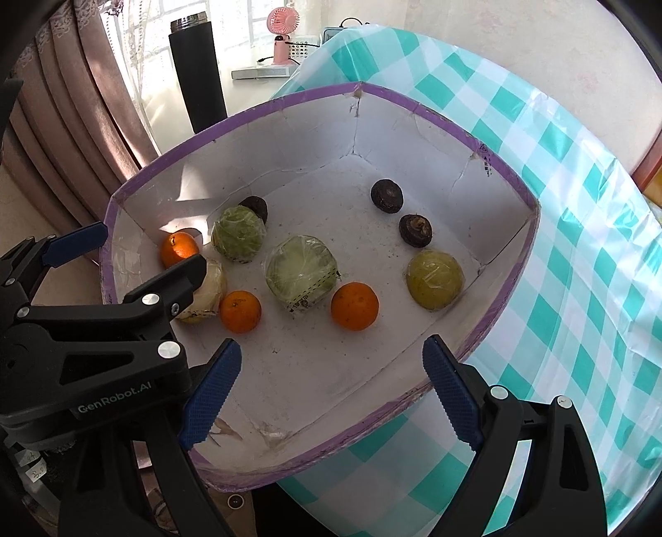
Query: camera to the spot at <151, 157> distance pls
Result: 50.7cm
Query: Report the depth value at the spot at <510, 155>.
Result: 32.4cm
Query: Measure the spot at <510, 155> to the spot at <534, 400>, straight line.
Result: 37.7cm
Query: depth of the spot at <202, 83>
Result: 26.3cm
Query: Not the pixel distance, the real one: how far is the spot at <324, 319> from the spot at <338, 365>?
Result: 4.5cm
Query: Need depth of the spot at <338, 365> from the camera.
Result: 21.7cm
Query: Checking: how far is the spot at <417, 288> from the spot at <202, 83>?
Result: 40.8cm
